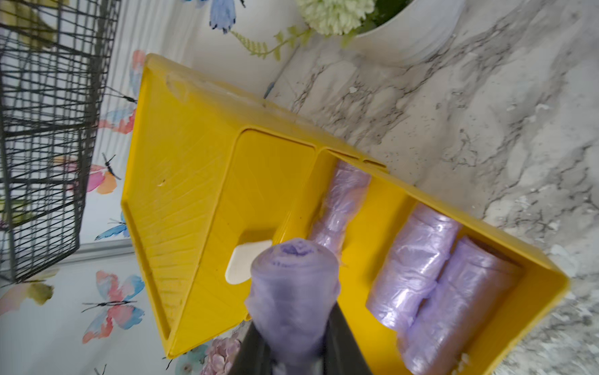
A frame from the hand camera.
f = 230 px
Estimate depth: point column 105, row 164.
around 39.6 centimeters
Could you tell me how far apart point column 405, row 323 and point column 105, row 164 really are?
around 50.2 centimeters
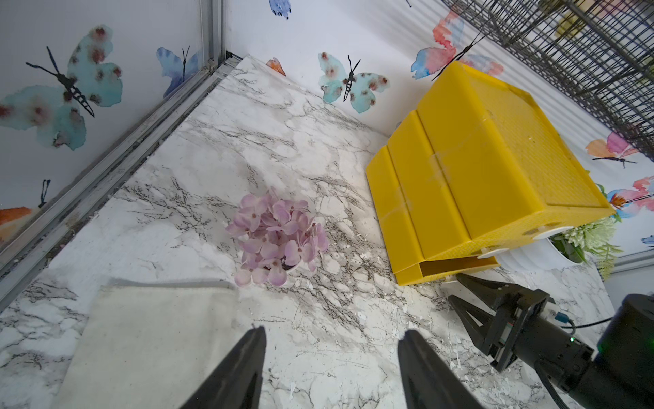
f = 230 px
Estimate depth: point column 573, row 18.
around 32.0 centimeters
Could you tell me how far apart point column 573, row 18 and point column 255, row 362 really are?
around 53.0 centimeters
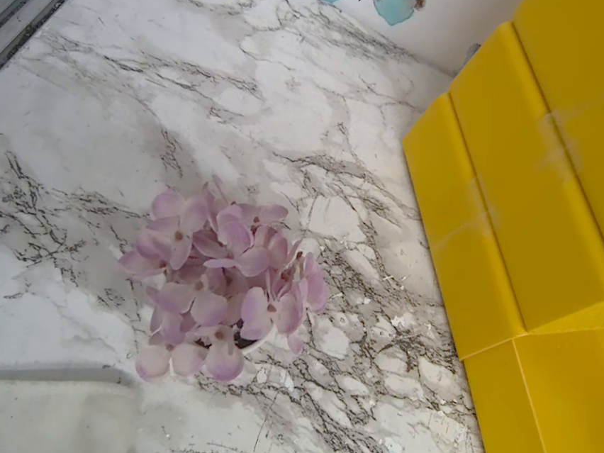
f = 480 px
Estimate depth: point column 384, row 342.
around 36.6 centimeters
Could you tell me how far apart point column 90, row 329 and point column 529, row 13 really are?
around 34.2 centimeters
